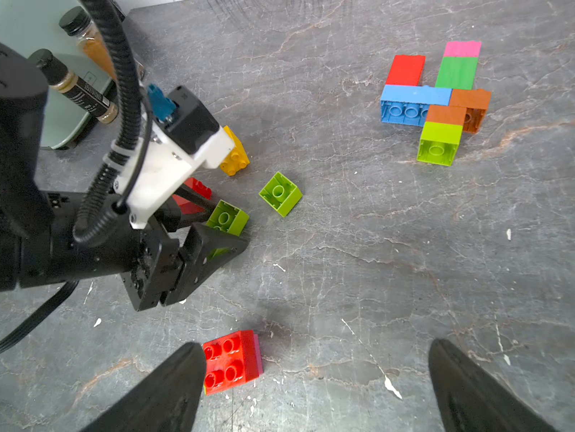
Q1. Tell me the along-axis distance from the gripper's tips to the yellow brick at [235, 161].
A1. 22.6 cm

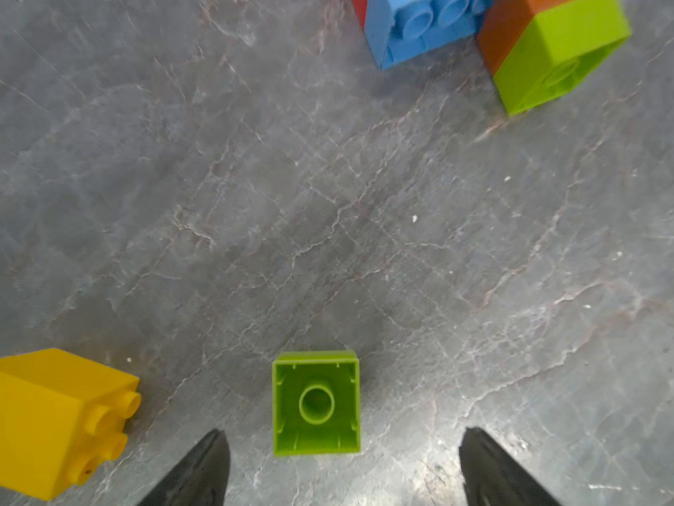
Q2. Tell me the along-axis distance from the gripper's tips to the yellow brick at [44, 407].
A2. 1.1 cm

